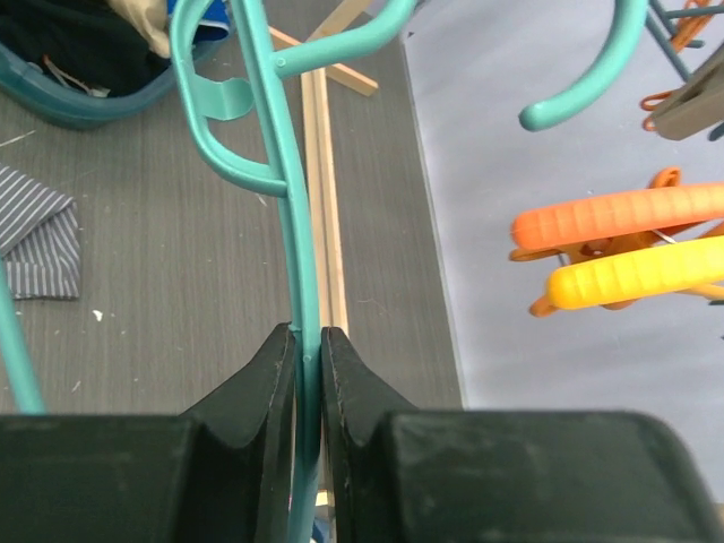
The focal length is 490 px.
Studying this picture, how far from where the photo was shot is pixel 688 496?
0.03m

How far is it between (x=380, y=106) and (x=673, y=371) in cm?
56.0

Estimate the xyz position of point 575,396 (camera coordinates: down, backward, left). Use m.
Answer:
(0.162, -0.655, -0.273)

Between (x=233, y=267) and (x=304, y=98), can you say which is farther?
(x=304, y=98)

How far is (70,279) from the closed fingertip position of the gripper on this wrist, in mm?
347

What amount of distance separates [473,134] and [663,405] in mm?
473

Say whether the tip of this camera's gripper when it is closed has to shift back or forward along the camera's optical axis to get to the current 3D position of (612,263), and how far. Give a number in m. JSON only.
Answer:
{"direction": "forward", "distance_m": 0.024}

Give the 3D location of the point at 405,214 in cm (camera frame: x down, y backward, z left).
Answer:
(-9.0, -78.2, -6.6)

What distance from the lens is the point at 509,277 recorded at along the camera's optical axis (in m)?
0.74

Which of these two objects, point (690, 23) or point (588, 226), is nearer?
point (588, 226)

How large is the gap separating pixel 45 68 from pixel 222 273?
24.9cm

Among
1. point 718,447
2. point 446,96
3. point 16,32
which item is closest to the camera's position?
point 16,32

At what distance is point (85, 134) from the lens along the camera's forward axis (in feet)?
1.52

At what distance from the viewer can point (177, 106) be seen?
0.55 metres

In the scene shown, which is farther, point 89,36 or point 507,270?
point 507,270

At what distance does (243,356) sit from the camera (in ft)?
1.68

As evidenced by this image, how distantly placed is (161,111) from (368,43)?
48.0 cm

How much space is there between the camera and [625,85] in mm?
666

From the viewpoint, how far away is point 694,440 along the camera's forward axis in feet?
1.84

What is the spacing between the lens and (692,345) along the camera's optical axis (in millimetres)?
575

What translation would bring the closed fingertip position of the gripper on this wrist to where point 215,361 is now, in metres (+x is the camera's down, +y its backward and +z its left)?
(0.072, -0.339, 0.133)

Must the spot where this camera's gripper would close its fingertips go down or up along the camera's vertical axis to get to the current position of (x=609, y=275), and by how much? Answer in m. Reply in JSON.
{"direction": "up", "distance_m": 0.018}

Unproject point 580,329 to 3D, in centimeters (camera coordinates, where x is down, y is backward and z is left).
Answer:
(7.6, -66.1, -28.2)

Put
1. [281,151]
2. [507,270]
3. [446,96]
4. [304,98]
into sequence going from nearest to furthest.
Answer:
[281,151]
[304,98]
[507,270]
[446,96]

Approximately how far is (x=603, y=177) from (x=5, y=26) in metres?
0.68

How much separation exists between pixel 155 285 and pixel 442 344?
17.23 inches

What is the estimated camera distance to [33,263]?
387 mm
